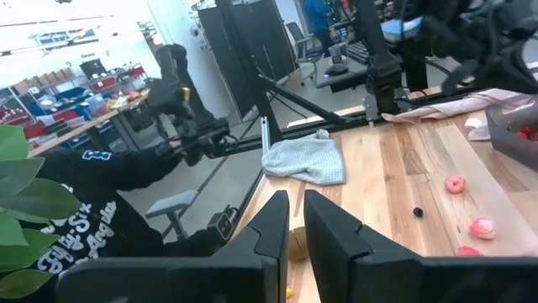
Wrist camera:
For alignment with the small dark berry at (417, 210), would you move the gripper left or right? Right for the small dark berry at (417, 210).
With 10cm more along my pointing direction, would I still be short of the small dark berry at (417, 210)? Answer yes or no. yes
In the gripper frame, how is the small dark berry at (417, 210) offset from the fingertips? Move 23.6cm right, 19.5cm down and 29.9cm forward.
